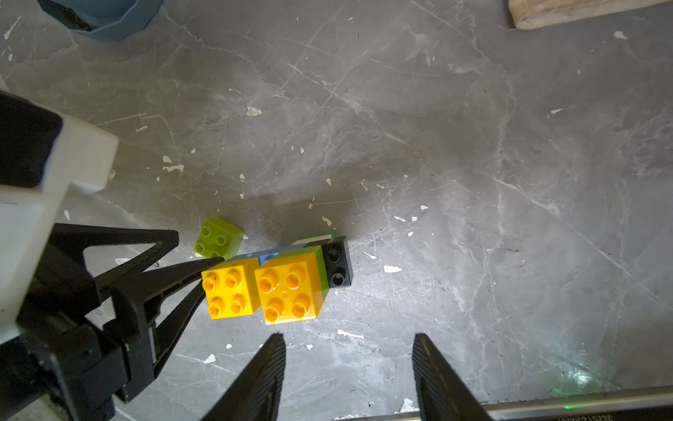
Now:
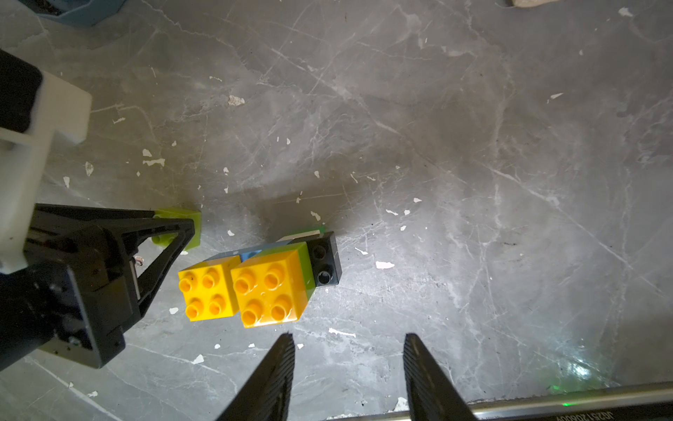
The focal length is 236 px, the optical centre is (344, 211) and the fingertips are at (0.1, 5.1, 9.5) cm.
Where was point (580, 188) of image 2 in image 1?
[580, 198]
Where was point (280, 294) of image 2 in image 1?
[300, 293]
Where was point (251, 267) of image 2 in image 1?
[273, 268]
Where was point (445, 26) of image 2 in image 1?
[451, 45]
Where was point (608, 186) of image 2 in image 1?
[606, 196]
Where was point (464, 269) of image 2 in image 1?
[468, 274]
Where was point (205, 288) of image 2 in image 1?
[227, 287]
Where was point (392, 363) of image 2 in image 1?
[398, 364]
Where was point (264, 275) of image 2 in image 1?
[286, 275]
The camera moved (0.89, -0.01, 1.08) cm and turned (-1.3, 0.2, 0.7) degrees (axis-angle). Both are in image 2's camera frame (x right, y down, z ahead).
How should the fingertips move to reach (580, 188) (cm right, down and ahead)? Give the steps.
In image 1: (580, 198)
Lens distortion: small
With the camera's turn undone = (580, 198) rotated by (1.3, -0.2, -0.7) degrees = (579, 190)
Parallax in y = 190 - 188 = 2 px, too small to triangulate
Depth ~ 19.4 cm
Right of the camera = (x - centre x) * depth / focal length = (580 - 344) * 19.4 / 236 = 19.4 cm
Down from the camera = (y - centre y) * depth / focal length = (188 - 211) * 19.4 / 236 = -1.9 cm
Offset = (right, down, depth) - fingertips = (19.4, -1.9, 19.4) - (0.1, 5.1, 9.5) = (19.3, -7.0, 9.9) cm
Between the fingers? no
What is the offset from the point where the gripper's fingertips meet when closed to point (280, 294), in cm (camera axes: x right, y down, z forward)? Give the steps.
In image 1: (300, 293)
Lens distortion: small
With the camera's turn undone = (300, 293) rotated by (1.3, -0.2, -0.7) degrees = (300, 288)
Parallax in x = 300 - 280 = 20 px
Pixels from centre = 300 - 344 = -44 px
Depth = (focal length * move right - pixels from centre * move ahead) / parallax = (236 * 0.89 - (-44) * 1.08) / 20 = (210.04 - (-47.52)) / 20 = 257.56 / 20 = 12.9 cm
Right of the camera ~ -3.5 cm
Down from the camera ~ 4.2 cm
Offset = (right, down, depth) - fingertips = (-3.5, 4.2, 12.9) - (0.1, 5.1, 9.5) = (-3.6, -0.9, 3.4) cm
Between the fingers? no
